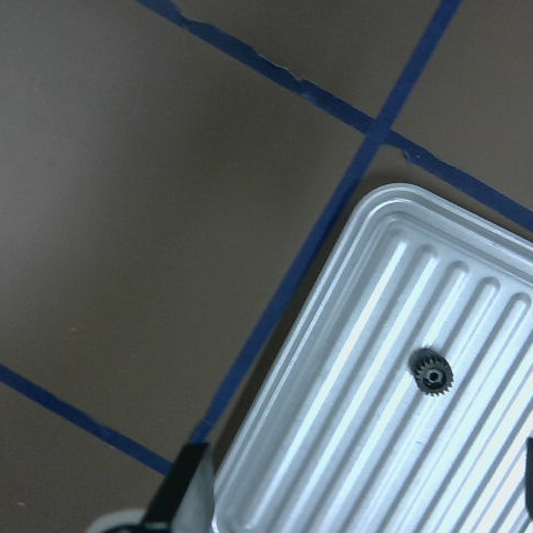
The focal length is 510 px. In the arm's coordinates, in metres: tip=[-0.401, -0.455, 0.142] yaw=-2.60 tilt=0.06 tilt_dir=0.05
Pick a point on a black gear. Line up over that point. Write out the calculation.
Black gear: at (432, 372)
Spot straight below the gripper: (362, 351)
Gap right in the picture ≈ 0.040 m
Gap up in the picture ≈ -0.011 m
Picture right, in the arm's axes = (cos(yaw), sin(yaw)) = (cos(-2.60), sin(-2.60)) = (-0.857, -0.516)
Picture up, in the arm's axes = (-sin(yaw), cos(yaw)) = (0.516, -0.857)
Move = gap right × picture right + gap up × picture up = 0.040 × (-0.857, -0.516) + (-0.011) × (0.516, -0.857) = (-0.040, -0.011) m
Target = tip + move = (-0.401, -0.455) + (-0.040, -0.011) = (-0.441, -0.466) m
Distance to move = √((-0.040)² + (-0.011)²) = 0.041 m
Lined up before the move (within 0.02 m)? 0.041 ≥ 0.02, so no
